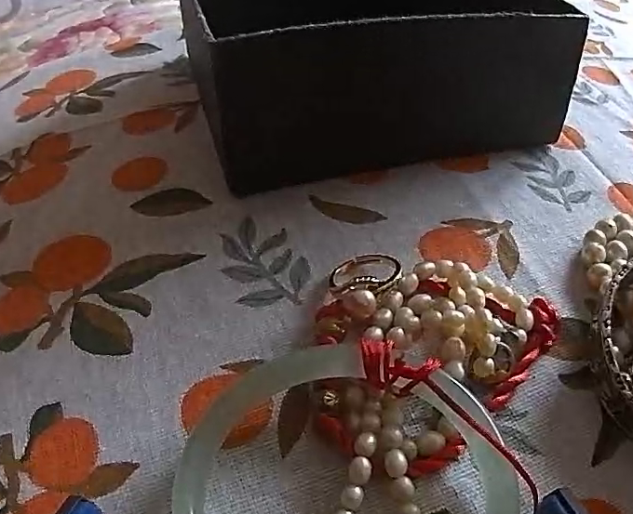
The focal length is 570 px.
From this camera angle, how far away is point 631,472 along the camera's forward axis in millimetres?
115

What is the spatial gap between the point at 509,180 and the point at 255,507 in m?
0.139

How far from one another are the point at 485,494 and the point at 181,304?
9.3cm

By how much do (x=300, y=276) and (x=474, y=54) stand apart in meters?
0.089

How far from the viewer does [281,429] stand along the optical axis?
12.6 cm

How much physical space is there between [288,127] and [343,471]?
0.334 feet

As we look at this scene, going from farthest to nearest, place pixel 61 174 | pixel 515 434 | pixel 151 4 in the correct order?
pixel 151 4 > pixel 61 174 > pixel 515 434

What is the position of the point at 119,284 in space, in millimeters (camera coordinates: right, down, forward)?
(-57, 7, 160)

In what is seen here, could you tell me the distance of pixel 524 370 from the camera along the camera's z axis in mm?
133

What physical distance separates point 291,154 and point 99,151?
0.085m

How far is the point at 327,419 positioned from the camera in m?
0.123

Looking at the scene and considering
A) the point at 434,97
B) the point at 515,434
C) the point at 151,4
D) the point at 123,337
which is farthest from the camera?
the point at 151,4

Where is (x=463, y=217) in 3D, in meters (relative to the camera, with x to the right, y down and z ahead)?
(0.046, -0.013, 0.178)

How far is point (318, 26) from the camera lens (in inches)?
5.90

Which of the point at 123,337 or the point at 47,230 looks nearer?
the point at 123,337

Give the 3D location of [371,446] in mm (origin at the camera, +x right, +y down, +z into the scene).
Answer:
(12, 39, 115)

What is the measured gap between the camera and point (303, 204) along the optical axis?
7.20 inches

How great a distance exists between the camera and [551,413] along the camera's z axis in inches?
5.02

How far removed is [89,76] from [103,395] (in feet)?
0.628

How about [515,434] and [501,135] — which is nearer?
[515,434]

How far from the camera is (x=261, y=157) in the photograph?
176 millimetres

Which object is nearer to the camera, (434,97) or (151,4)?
(434,97)

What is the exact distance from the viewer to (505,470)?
0.372 ft
